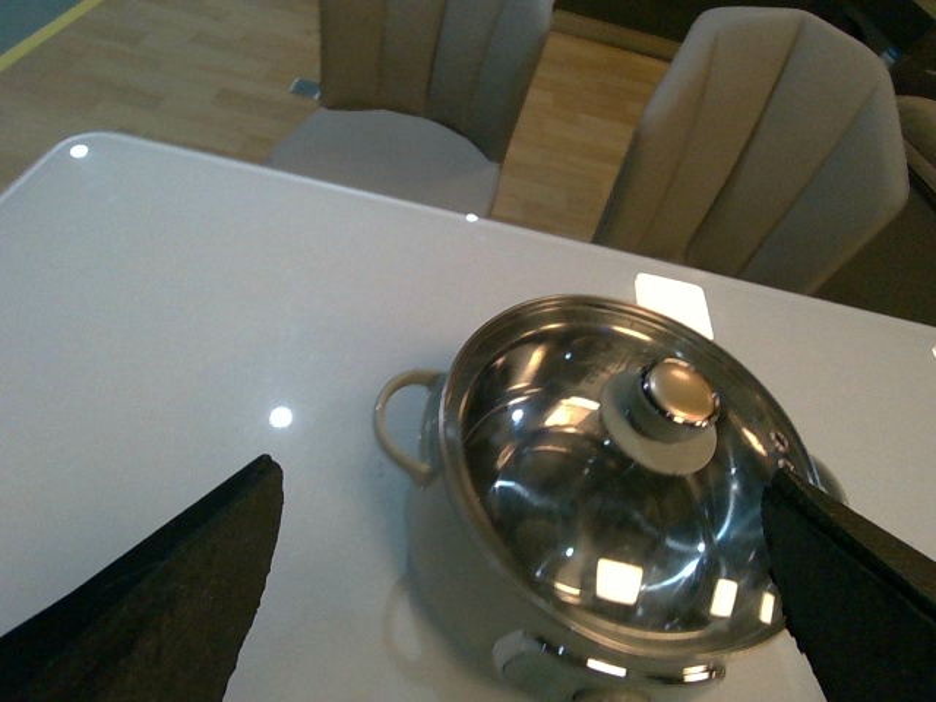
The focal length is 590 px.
Would the gripper have to move left or right to meet the lid knob near column 666, row 411?
From what I can see, right.
How far is it, along the gripper's heading, from the fingertips to the lid knob near column 666, row 411 (centimeters)?
The lid knob near column 666, row 411 is 17.2 centimetres ahead.
